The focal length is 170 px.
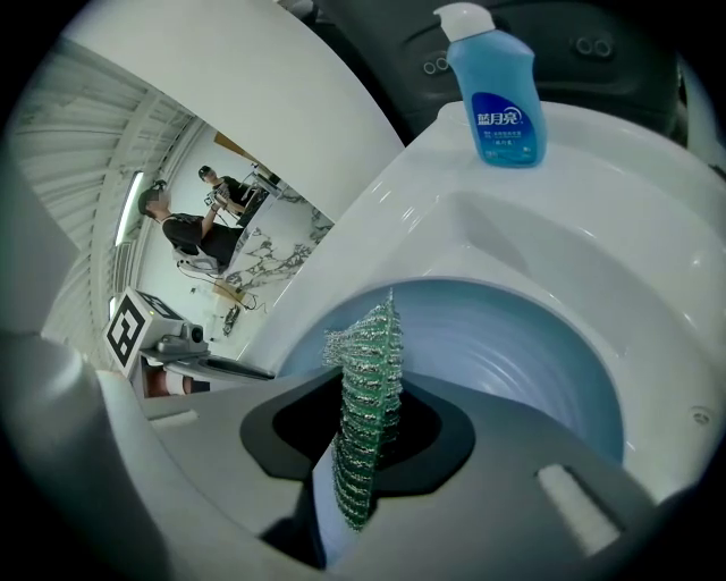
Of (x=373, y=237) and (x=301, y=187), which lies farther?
(x=301, y=187)

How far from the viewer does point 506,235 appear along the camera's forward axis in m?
0.11

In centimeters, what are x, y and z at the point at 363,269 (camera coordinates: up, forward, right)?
(1.2, 14.0, 0.0)

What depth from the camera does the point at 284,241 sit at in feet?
2.00

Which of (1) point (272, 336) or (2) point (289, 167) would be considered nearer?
(1) point (272, 336)

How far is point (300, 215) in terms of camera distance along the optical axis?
58.1 cm

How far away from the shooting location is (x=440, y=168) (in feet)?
0.42

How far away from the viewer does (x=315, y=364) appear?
138 mm

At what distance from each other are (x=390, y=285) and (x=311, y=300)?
0.257ft

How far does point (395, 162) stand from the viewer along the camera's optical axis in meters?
0.15

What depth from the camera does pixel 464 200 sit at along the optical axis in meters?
0.12

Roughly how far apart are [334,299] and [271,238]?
569 millimetres

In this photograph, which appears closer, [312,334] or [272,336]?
[312,334]

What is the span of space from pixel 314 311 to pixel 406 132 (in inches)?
16.80

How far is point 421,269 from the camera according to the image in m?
0.15

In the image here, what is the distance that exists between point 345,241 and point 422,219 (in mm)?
71

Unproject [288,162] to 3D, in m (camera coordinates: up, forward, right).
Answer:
(0.219, 0.255, -0.135)

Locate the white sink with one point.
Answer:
(635,194)
